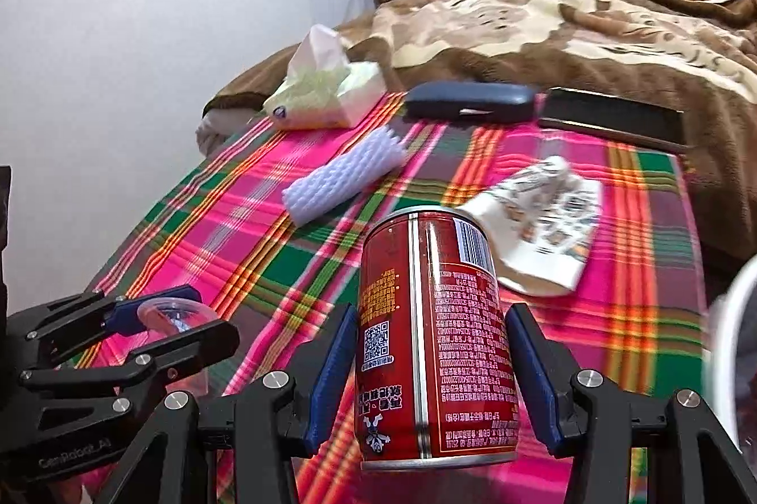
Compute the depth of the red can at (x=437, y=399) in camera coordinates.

8.2 cm.

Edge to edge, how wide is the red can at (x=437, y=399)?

4.4 cm.

